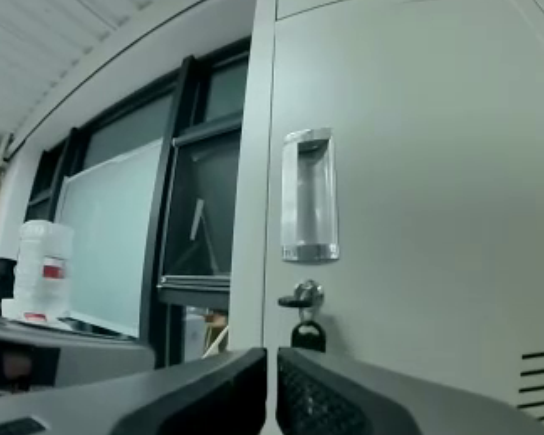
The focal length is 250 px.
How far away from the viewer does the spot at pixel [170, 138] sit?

About 53.5 inches

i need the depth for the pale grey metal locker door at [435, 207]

About 5.8 inches

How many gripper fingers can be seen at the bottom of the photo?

There are two gripper fingers.

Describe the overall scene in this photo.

A gripper with dark fingertips points at a pale metal cabinet door that has a recessed handle and a lock with a key in it. To the left are dark-framed windows, one partly covered by a pale panel, with a stack of whitish containers in front. A white ribbed ceiling shows at the top left.

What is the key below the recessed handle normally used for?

It is normally used to lock and unlock the door.

